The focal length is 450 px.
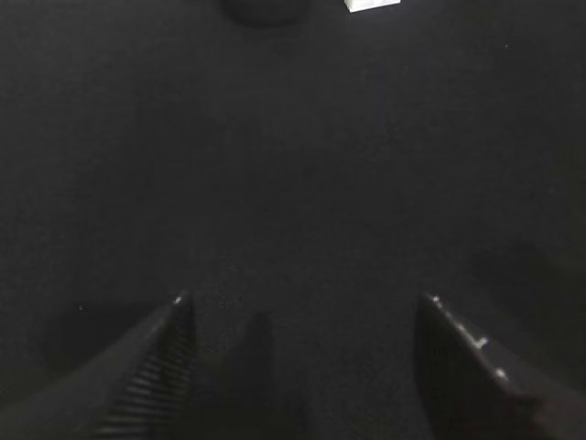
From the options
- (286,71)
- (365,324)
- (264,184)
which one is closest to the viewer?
(365,324)

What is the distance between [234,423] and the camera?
0.246 metres

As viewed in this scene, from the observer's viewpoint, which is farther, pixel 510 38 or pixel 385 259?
pixel 510 38

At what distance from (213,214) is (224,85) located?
126mm

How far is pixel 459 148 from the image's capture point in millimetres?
351

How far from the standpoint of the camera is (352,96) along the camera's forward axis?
0.378m

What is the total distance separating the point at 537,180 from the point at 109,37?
14.90 inches

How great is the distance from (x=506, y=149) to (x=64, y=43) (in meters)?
0.385

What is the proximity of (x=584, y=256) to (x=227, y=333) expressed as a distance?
0.240 m

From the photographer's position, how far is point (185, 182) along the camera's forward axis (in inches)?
12.91

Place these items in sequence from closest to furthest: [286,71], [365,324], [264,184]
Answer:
[365,324], [264,184], [286,71]

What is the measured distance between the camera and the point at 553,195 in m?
0.329

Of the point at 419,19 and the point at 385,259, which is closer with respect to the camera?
the point at 385,259

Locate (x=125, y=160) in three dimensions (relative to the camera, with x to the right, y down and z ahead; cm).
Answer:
(-12.5, -3.3, 33.7)

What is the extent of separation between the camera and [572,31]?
1.412ft

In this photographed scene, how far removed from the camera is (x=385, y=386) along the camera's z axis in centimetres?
25.7

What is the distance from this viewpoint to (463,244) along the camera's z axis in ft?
1.006

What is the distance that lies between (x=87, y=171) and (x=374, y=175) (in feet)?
0.693

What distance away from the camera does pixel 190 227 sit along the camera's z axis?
0.308m

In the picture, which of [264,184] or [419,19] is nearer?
[264,184]

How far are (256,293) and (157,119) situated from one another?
0.168m

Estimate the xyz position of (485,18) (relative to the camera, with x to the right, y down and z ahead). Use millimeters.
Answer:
(186, -179, 439)

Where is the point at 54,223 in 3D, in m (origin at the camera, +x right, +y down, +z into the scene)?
(-0.162, 0.012, 0.308)
